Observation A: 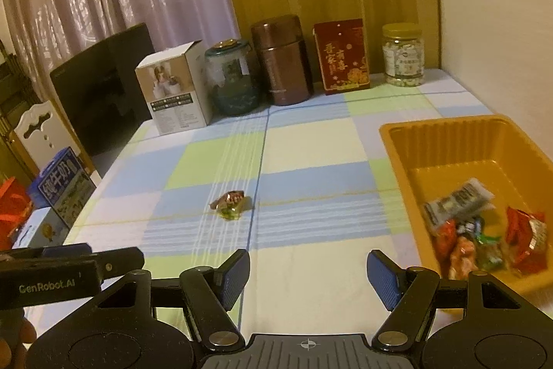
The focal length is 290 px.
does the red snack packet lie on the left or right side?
Right
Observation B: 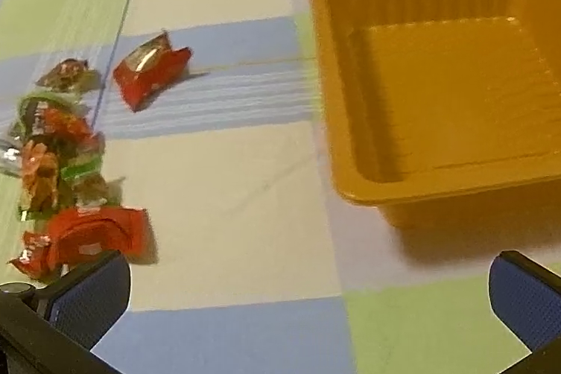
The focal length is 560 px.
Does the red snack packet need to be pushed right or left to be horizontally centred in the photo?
Right
